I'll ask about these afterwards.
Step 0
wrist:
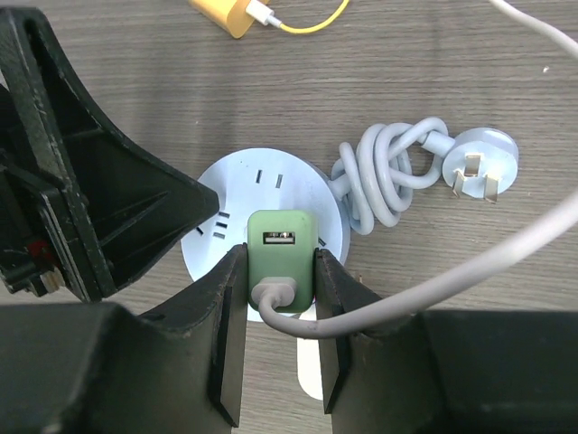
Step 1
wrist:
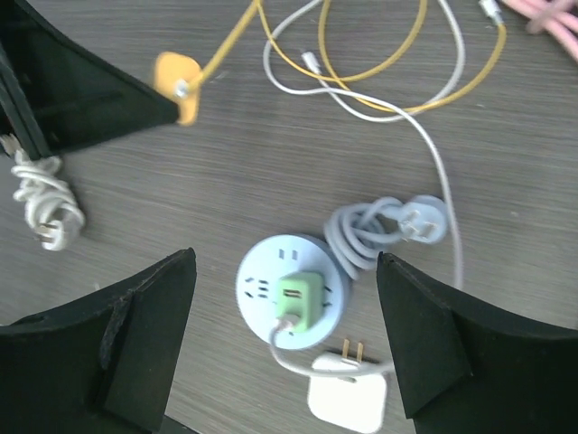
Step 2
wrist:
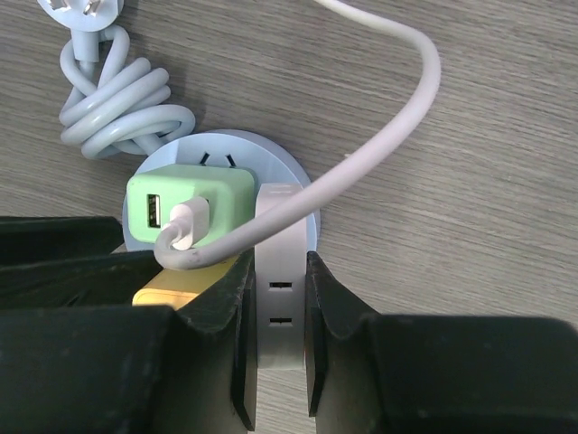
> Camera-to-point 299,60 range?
17.5cm
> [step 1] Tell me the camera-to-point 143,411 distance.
10.0cm
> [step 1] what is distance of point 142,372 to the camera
9.9cm
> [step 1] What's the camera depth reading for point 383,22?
31.5cm
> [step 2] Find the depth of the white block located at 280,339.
11.9cm
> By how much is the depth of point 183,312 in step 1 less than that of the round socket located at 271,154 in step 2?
2.7cm
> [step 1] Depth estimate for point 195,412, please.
37.3cm
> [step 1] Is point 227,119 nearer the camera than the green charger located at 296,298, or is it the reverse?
The green charger located at 296,298
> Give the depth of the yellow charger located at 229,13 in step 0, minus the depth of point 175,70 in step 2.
3.5cm
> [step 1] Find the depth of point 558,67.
26.6cm
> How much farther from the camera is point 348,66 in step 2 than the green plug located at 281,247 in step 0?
4.0cm
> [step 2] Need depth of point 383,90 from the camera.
17.5cm
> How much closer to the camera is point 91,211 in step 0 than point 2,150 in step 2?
7.0cm
